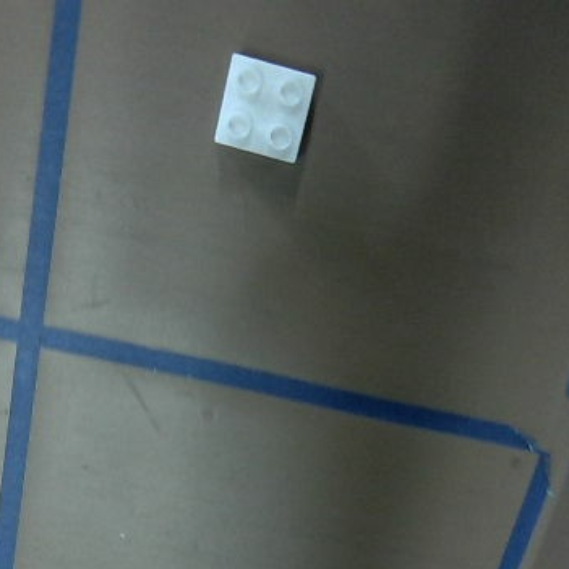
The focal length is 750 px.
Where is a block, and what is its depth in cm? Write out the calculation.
Pixel: (268, 96)
Opposite edges: (253, 151), (275, 65)
Size in the image = sqrt((275 - 253)^2 + (151 - 65)^2) = 89 px
Real size ≈ 3.2 cm
Distance = focal length * real size / size in the image = 750 * 3.2 / 89 = 27.0 cm
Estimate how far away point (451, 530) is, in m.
0.361
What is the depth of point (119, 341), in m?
0.331
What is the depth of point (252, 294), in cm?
32.4
